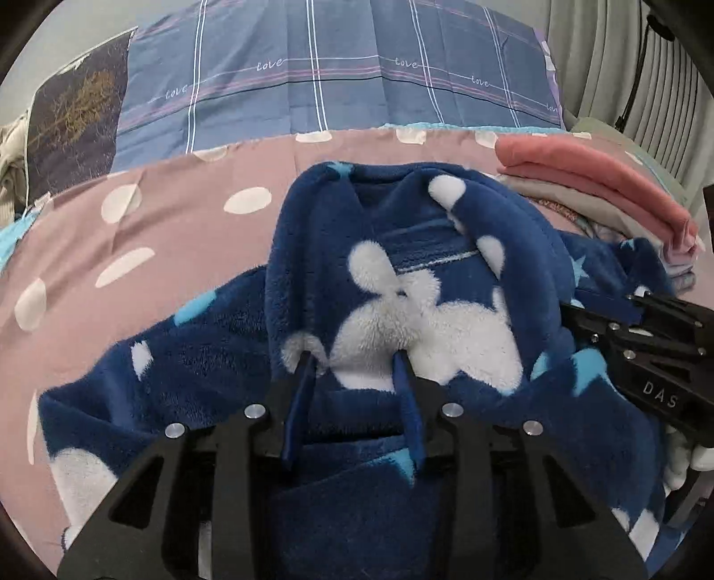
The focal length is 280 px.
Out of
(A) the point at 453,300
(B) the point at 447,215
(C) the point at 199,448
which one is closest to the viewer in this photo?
(C) the point at 199,448

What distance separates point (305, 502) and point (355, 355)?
6.0 cm

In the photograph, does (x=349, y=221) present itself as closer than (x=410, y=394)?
No

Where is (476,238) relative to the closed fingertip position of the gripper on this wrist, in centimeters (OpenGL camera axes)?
(7.4, 6.6, -2.0)

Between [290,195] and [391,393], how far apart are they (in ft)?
0.379

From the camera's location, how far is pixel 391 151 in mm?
434

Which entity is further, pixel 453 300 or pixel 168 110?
pixel 168 110

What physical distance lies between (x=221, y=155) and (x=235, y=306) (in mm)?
416

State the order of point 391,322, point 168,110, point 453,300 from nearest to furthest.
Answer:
1. point 391,322
2. point 453,300
3. point 168,110

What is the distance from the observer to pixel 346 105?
1.788 ft

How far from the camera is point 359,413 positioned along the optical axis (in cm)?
9.4

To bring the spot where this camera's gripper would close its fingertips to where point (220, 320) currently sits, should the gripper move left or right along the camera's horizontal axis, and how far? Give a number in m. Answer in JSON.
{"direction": "left", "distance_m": 0.064}

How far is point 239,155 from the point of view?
0.407 m

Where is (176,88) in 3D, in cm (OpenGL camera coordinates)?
(-46.2, 53.3, -45.7)

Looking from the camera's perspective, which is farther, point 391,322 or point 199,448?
point 391,322

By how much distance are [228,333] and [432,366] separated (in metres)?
0.093

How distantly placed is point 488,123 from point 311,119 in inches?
20.17

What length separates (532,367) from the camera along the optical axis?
10.6 cm

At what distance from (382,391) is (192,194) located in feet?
1.240

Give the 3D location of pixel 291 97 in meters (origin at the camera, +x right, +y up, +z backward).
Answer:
(-0.147, 0.458, -0.522)

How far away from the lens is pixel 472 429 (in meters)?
0.064

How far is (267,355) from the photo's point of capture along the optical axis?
0.116m

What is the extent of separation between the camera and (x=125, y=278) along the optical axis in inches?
7.53

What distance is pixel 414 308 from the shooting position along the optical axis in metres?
0.123

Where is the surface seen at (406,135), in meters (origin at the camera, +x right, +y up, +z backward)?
(0.107, 0.313, -0.482)

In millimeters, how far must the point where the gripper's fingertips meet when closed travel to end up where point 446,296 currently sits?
58

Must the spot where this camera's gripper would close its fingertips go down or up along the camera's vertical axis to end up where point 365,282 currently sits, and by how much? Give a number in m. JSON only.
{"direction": "up", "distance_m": 0.039}
